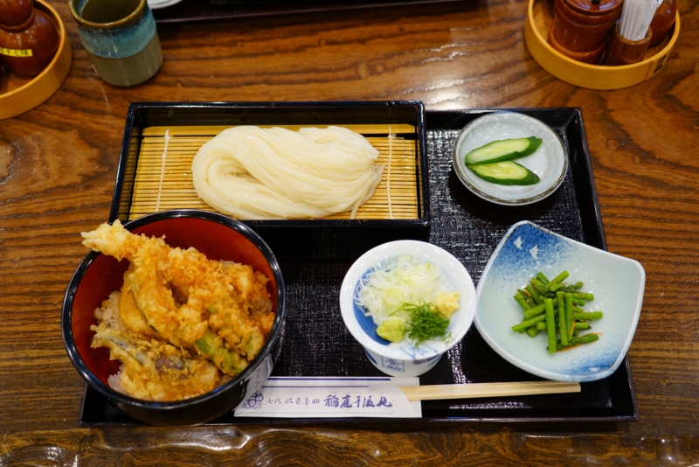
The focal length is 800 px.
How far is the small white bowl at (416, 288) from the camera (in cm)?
59.3
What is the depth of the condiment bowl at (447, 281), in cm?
59.3
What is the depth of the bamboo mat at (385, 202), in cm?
66.9
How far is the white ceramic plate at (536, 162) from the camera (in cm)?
68.4
